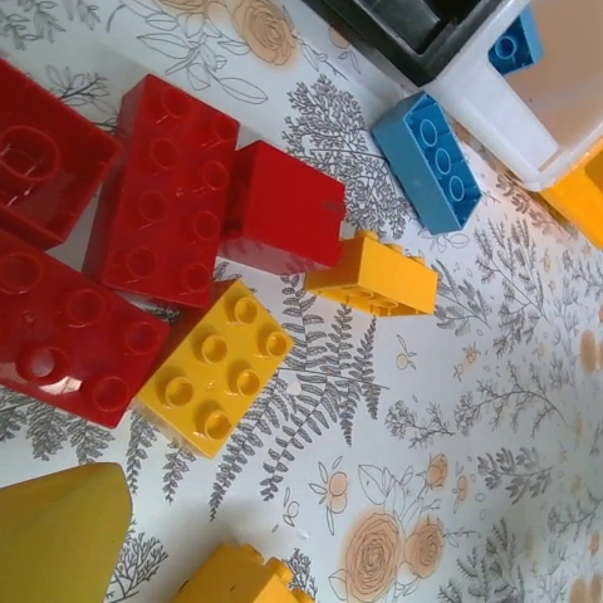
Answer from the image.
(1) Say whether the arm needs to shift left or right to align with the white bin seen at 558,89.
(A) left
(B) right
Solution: (B)
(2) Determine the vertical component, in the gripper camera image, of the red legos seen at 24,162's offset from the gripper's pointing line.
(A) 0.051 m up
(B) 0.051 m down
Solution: (A)
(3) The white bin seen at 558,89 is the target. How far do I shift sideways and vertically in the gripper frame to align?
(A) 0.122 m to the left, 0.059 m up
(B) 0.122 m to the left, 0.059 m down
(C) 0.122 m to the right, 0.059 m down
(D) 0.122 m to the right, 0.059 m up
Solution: (D)
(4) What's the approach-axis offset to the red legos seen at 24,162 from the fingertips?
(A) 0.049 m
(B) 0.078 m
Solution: (A)
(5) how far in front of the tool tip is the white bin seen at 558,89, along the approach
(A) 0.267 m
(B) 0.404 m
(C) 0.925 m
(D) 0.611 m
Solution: (A)
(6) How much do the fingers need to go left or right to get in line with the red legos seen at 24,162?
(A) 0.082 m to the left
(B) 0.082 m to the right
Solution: (A)
